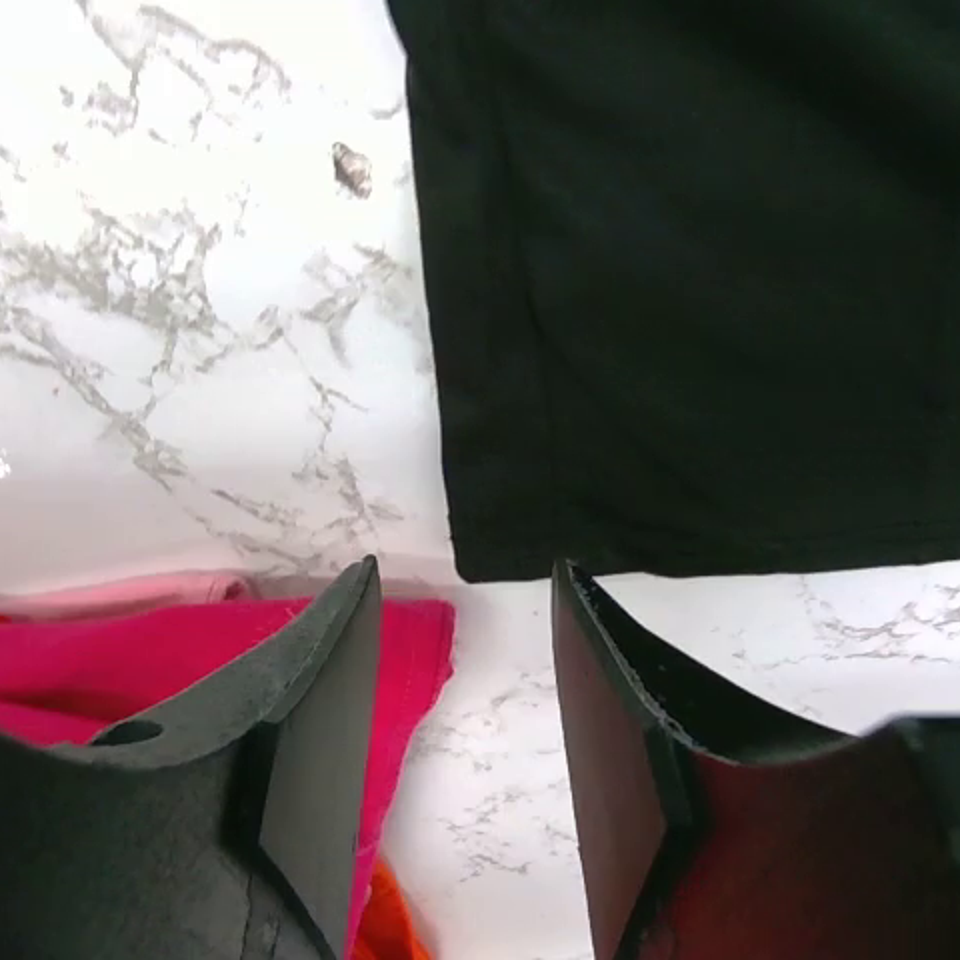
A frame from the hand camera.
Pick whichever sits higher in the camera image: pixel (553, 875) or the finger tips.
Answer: the finger tips
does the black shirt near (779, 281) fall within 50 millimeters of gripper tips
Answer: no
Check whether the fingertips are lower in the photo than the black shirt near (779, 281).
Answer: yes
